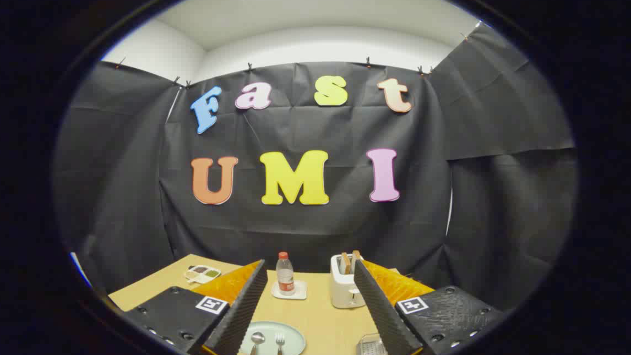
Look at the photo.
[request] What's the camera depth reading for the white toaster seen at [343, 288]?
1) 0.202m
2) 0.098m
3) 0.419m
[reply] 3
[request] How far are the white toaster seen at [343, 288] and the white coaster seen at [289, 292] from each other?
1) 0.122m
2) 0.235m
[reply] 2
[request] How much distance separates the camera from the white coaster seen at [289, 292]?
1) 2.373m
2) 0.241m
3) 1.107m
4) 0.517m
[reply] 4
